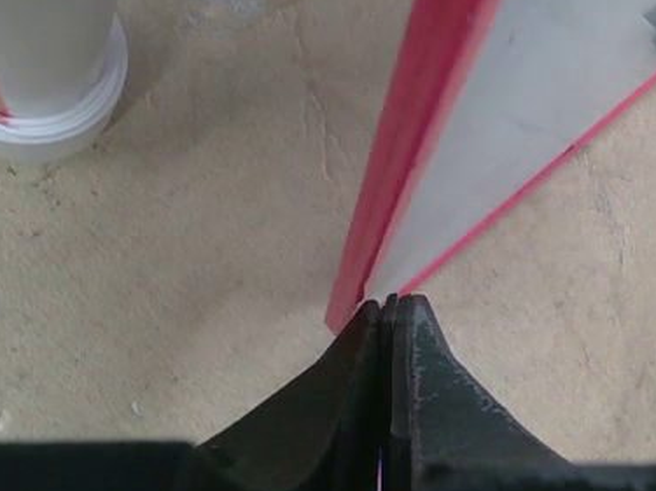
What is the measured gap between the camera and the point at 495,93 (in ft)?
0.74

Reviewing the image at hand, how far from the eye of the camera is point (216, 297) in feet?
0.65

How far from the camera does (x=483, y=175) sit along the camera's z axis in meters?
0.22

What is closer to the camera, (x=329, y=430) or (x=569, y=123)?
(x=329, y=430)

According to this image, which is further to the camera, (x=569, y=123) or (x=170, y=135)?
(x=569, y=123)

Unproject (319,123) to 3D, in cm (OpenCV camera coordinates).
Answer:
(-0.2, -3.4, 20.6)

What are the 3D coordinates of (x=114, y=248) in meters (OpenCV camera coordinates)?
(-0.050, 0.000, 0.189)

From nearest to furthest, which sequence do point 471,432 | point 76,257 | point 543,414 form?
point 471,432 < point 76,257 < point 543,414

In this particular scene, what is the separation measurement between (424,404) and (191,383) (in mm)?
109

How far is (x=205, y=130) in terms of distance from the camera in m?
0.20

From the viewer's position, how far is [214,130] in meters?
0.20

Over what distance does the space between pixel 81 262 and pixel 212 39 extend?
0.212ft

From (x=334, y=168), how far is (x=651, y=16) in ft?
0.42

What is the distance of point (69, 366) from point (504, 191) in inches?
5.00

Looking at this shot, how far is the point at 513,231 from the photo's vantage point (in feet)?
0.74

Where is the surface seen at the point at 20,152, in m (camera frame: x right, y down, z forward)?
(-0.058, -0.018, 0.151)

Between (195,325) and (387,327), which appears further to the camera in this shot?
(195,325)

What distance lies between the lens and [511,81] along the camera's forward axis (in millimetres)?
226

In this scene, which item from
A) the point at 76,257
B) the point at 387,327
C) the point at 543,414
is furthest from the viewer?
the point at 543,414

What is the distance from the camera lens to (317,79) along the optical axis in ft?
0.68

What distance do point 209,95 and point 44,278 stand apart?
0.06 metres

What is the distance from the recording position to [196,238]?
0.641ft
